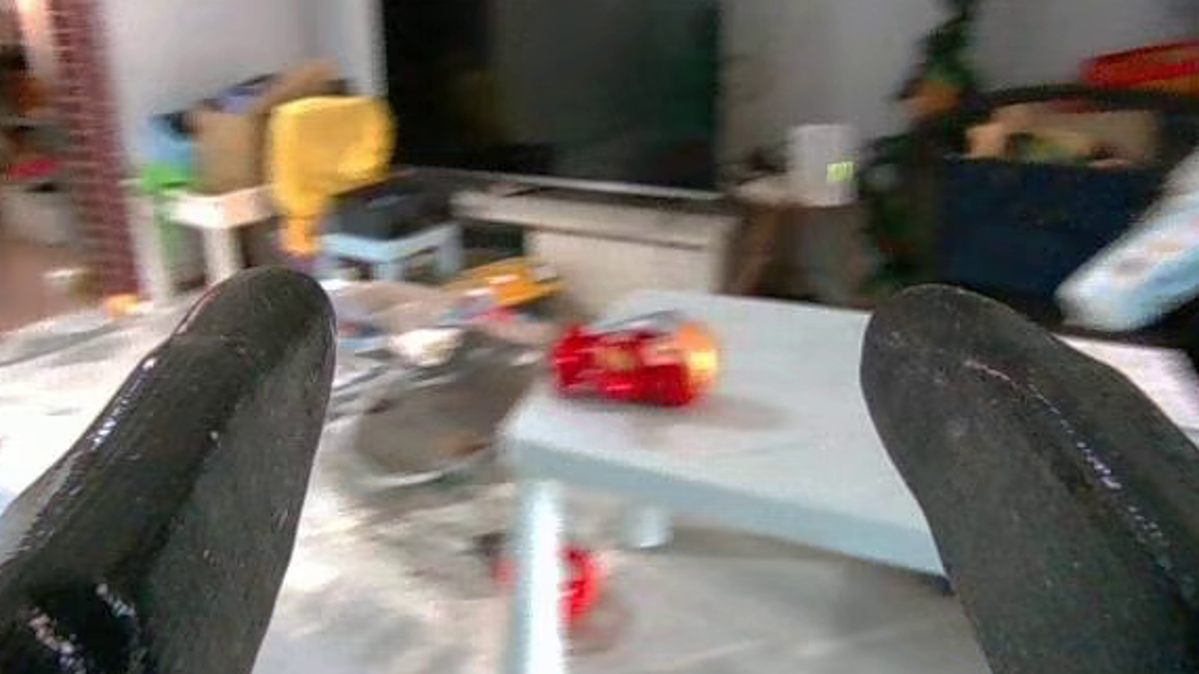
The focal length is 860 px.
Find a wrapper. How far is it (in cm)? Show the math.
Location: (635, 360)
Edges: (549, 360), (719, 360)
Apparent size = 719 - 549 = 170 px
Actual size ~ 19.9 cm
Distance from the camera = focal length * actual size / apparent size = 860 * 19.9 / 170 = 100.7 cm
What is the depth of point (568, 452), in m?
0.948
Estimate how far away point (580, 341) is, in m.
1.034
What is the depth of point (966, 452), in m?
0.081
